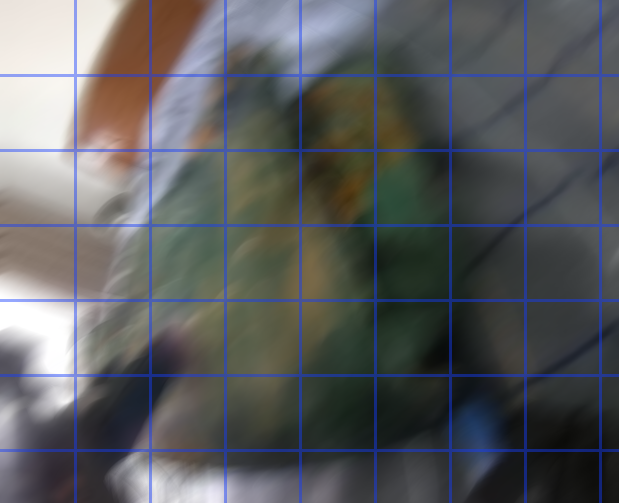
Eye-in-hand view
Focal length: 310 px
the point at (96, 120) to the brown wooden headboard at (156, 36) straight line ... 25.0 inches
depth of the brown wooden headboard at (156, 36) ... 44.1 inches
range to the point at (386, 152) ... 4.6 inches
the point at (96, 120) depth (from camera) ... 53.8 inches
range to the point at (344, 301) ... 3.5 inches
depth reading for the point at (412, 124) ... 5.3 inches
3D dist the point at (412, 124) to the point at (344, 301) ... 3.8 inches
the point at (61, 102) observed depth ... 49.4 inches
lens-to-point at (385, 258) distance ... 3.9 inches
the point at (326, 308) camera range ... 3.6 inches
